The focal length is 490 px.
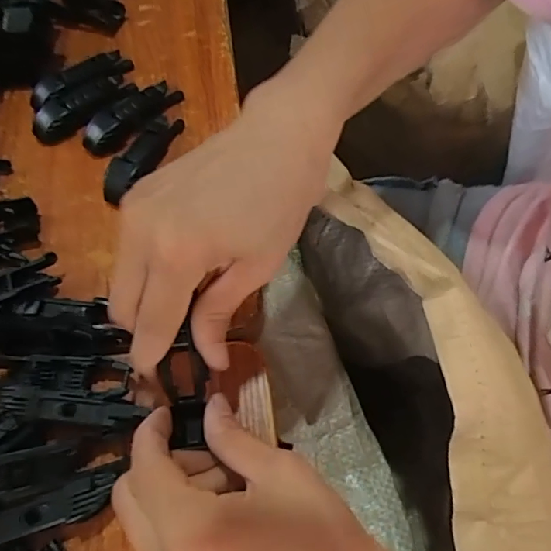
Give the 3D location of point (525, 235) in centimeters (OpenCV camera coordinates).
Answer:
(18.5, -3.0, 36.7)

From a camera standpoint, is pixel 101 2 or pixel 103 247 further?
pixel 101 2

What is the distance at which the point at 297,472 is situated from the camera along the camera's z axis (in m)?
0.183

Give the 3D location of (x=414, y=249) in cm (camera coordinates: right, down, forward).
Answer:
(8.3, -1.5, 29.3)

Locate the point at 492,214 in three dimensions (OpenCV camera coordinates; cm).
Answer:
(17.6, -5.0, 40.1)

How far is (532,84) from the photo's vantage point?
440 millimetres

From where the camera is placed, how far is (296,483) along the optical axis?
0.179 meters

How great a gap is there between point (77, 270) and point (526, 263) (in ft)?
0.999

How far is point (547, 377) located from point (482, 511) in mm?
97

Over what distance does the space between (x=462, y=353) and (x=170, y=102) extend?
0.790 feet

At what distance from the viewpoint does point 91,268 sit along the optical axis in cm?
27.3

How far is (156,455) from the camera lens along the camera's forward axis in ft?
0.618

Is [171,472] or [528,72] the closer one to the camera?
[171,472]

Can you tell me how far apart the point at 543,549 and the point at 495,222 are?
9.40 inches

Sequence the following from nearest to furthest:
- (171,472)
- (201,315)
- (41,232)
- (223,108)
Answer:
(171,472), (201,315), (41,232), (223,108)

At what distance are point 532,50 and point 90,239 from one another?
410 mm

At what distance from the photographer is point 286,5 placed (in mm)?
745

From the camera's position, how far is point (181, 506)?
0.540 ft

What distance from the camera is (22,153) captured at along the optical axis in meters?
0.315

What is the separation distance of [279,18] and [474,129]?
15.42 inches

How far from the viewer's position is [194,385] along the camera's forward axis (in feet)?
0.724

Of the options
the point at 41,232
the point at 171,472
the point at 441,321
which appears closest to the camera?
the point at 171,472

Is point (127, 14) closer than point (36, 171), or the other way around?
point (36, 171)
